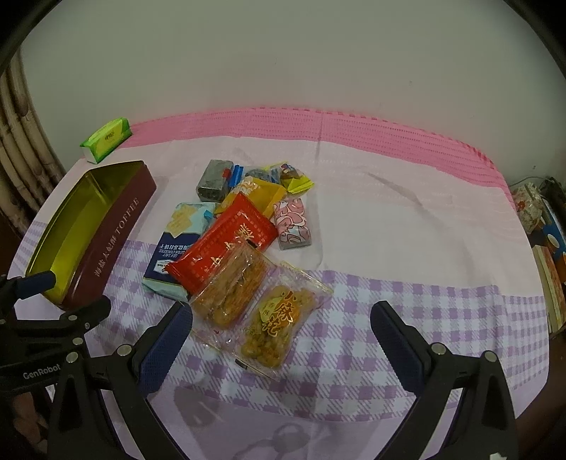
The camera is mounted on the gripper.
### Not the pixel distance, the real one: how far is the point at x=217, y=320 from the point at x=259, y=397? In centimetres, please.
7.5 cm

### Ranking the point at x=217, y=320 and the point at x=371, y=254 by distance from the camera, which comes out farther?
the point at x=371, y=254

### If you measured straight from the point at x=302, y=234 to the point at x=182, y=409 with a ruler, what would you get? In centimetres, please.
20.7 cm

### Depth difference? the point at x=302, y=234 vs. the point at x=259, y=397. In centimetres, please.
7.2 cm

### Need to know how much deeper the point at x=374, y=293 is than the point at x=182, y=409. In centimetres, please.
6.1 cm

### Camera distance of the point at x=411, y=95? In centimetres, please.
34.1 cm

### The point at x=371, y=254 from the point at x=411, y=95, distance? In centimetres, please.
40.4 cm

